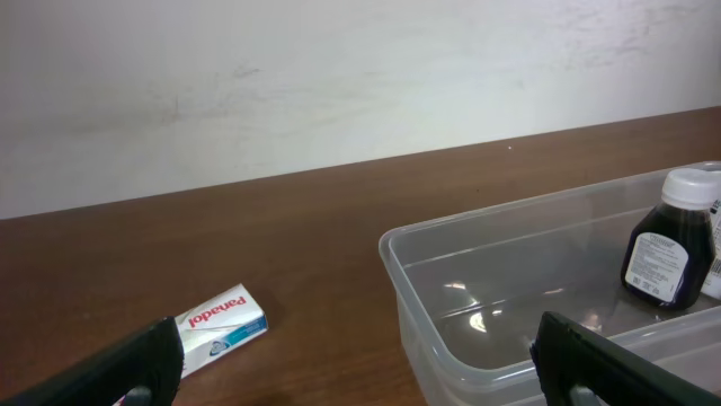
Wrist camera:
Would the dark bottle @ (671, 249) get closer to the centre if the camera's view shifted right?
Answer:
Yes.
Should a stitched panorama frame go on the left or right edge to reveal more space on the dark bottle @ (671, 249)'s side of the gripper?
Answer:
Right.
